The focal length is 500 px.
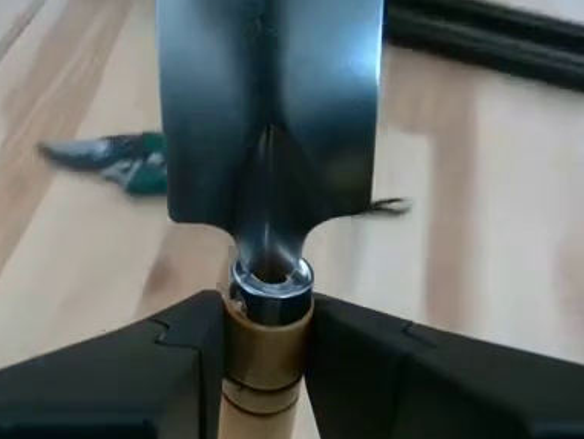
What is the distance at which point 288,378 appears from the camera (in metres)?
0.10

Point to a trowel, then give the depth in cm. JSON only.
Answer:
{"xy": [269, 89], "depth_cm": 9.2}

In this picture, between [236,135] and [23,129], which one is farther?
[23,129]

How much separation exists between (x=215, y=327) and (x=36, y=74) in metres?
0.38

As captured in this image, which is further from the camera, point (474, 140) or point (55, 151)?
point (474, 140)

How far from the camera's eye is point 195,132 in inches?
3.69

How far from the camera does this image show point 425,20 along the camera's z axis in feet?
1.61

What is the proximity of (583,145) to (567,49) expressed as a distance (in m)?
0.11

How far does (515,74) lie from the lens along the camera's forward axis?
49.0 centimetres

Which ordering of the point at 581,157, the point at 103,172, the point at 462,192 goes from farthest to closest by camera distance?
1. the point at 581,157
2. the point at 462,192
3. the point at 103,172

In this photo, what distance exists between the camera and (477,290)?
0.36 metres

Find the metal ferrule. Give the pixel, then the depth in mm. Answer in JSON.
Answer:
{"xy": [272, 306], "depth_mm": 89}

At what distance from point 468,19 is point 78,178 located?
394 mm

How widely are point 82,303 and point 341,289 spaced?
0.547 feet

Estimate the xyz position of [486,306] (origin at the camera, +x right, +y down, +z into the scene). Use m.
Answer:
(0.128, 0.058, 0.353)

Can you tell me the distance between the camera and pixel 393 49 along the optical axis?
0.48 m

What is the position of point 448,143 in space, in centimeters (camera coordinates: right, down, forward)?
(12.5, -6.2, 42.8)

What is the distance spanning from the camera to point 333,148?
96 mm

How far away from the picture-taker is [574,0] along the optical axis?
55.7 centimetres
